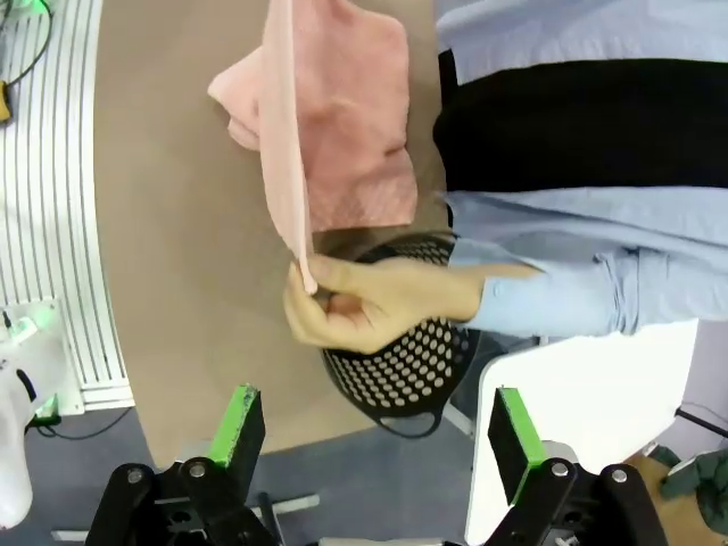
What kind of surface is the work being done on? It's a plain brown tabletop.
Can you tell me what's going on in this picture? A person in a light blue shirt is holding up the edge of a pink cloth over a brown table, next to a black basket with holes, while a gripper's two jaws show at the bottom.
Work out which of point (554, 16) and point (607, 444) is closer to the camera. point (554, 16)
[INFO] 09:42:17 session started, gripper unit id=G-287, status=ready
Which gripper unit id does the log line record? The log records gripper unit id G-287.
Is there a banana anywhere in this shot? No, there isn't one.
Depth ordering question: point (258, 463) in front of point (369, 362) relative to the camera? Write 1 for yes and 0 for no. 0
